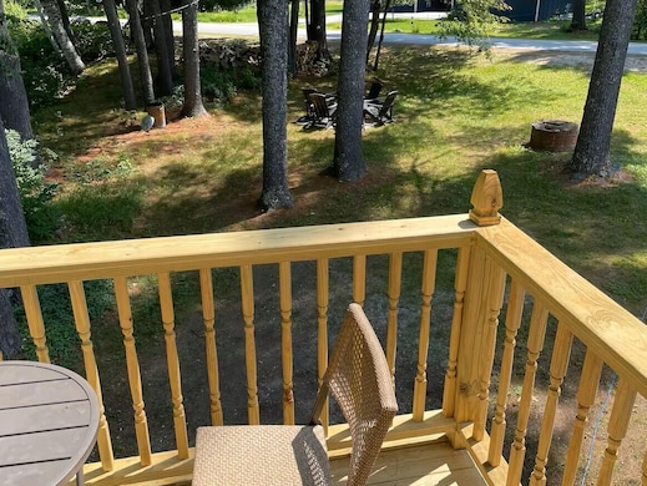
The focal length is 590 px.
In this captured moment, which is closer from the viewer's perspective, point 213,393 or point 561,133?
point 213,393

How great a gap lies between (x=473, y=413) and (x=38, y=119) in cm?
1205

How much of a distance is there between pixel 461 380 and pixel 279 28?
5.97 m

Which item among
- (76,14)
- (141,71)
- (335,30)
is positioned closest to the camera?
(141,71)

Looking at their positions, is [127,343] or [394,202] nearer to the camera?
[127,343]

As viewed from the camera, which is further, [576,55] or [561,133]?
[576,55]

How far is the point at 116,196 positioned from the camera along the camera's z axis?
28.0 feet

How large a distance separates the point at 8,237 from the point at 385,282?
353 centimetres

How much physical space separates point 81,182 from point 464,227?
319 inches

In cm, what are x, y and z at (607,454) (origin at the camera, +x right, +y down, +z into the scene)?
(72, 54, 148)

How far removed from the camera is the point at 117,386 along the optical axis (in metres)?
4.73

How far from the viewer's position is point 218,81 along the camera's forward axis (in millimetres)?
13555

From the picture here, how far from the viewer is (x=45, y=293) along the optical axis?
5.71 meters

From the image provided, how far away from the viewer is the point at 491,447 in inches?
86.4

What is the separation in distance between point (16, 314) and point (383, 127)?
7628 millimetres

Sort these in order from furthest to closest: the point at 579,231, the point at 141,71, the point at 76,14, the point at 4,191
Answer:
the point at 76,14
the point at 141,71
the point at 579,231
the point at 4,191

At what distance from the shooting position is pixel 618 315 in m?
1.55

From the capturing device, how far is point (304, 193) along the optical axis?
8.57m

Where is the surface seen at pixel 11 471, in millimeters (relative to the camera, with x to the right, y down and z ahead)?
(-726, 533, 1394)

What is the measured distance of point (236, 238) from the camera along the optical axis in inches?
78.8

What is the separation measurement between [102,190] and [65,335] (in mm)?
3939

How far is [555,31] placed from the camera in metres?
22.4

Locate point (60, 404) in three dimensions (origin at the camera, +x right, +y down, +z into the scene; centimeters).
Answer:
(-70, 43, 159)
